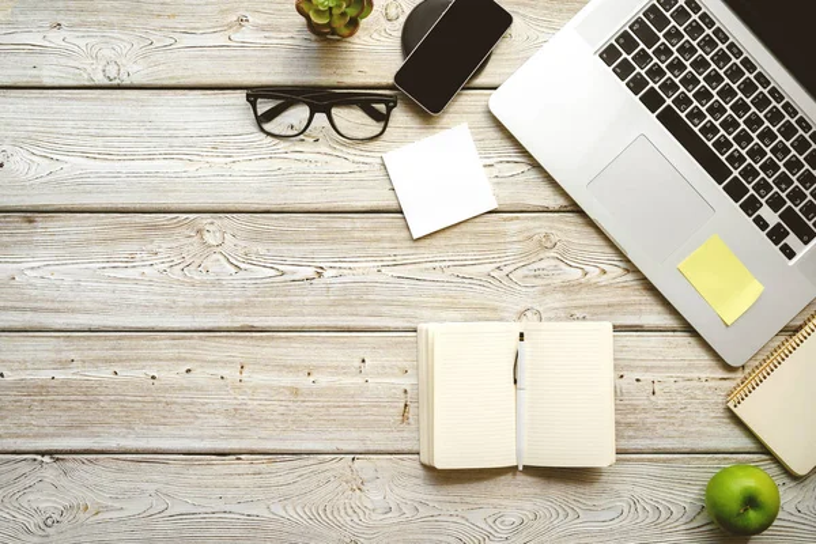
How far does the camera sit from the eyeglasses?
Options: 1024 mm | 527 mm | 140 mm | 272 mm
1024 mm
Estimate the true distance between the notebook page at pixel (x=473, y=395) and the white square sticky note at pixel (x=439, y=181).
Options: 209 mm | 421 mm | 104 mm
209 mm
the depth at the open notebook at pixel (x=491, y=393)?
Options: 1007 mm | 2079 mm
1007 mm
